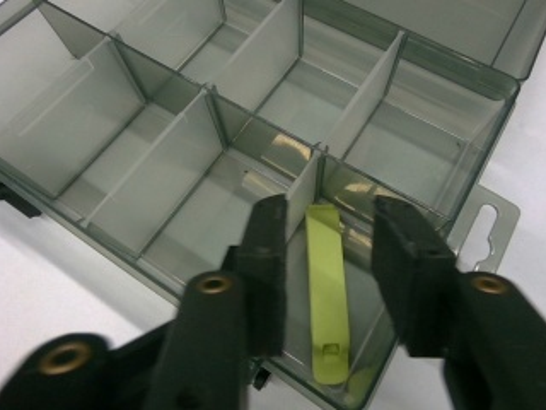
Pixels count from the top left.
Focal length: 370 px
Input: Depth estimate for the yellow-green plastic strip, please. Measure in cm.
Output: Around 13.5 centimetres.
